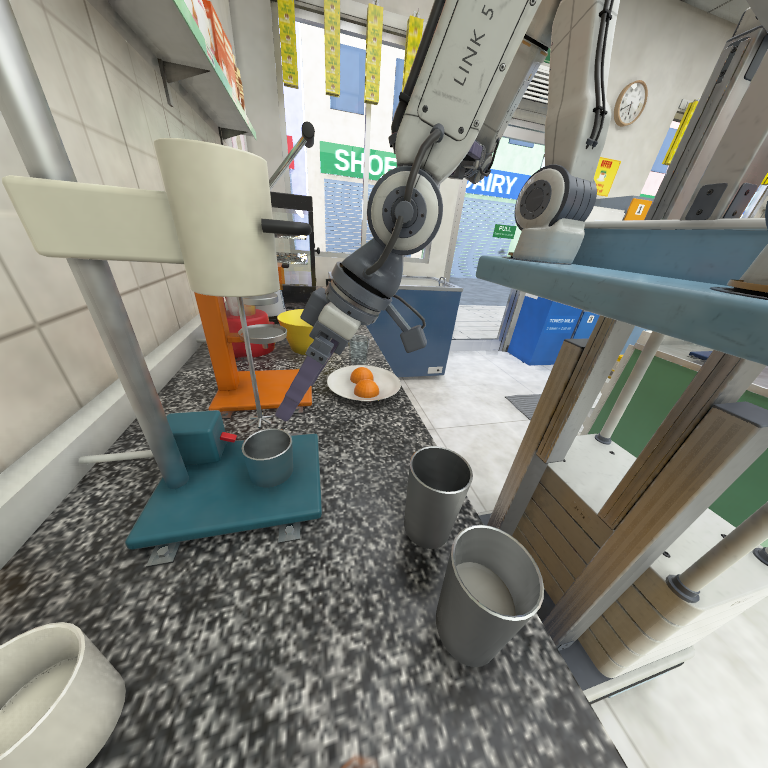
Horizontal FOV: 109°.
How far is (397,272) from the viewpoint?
261 mm

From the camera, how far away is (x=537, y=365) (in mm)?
3257

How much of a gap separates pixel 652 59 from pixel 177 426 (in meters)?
4.435

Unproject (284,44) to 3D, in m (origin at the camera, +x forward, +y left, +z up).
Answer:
(1.778, 0.649, 2.216)

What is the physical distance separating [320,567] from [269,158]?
9.134ft

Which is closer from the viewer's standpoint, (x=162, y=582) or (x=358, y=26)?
(x=162, y=582)

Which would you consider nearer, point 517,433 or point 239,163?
point 239,163

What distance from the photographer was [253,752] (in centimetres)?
22.1

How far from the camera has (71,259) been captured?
0.253m

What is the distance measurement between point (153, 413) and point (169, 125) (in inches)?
42.49

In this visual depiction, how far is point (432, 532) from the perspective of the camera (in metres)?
0.356

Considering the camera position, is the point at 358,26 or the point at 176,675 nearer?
the point at 176,675

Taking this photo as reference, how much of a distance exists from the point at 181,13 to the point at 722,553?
62.39 inches

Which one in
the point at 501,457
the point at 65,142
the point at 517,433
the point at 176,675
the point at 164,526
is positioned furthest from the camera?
the point at 517,433

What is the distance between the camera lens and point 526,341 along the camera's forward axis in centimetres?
324.9

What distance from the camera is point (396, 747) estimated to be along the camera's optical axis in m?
0.229

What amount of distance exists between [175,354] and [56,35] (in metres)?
0.592

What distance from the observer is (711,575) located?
21.09 inches

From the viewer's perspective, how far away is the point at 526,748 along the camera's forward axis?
0.766 ft

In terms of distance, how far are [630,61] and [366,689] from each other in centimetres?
432.2

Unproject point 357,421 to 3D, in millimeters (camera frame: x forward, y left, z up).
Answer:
(616, 60, -85)

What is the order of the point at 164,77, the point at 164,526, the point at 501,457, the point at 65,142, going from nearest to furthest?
the point at 164,526 → the point at 65,142 → the point at 164,77 → the point at 501,457

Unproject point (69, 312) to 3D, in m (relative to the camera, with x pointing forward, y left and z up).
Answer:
(0.475, 0.548, 0.125)
